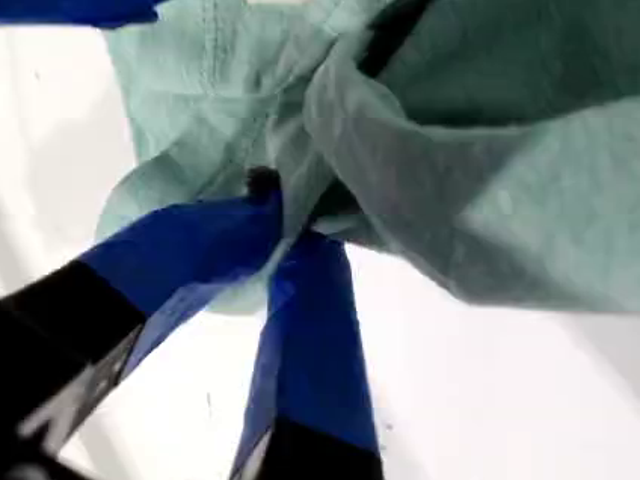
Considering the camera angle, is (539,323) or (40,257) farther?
(40,257)

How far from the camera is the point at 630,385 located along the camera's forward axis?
0.612ft

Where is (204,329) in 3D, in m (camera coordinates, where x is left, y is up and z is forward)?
(0.043, -0.034, 0.275)

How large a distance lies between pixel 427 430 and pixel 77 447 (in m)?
0.213

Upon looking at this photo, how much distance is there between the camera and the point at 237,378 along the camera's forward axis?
274mm

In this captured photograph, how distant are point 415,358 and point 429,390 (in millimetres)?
11

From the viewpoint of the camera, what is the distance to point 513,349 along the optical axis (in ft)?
0.662

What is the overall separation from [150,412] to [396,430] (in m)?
0.128

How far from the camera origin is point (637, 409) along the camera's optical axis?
188 mm

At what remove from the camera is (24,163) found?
11.84 inches

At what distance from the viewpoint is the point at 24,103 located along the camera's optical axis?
0.285 metres

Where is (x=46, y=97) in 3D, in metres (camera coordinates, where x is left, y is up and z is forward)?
(0.103, 0.054, 0.277)

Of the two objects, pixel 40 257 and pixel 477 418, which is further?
pixel 40 257

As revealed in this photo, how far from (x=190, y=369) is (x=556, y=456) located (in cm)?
14.2

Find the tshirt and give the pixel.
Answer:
(532, 129)

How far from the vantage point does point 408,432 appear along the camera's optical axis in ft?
0.771

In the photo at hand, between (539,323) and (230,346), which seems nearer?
(539,323)

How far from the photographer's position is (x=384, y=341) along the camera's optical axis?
0.227m
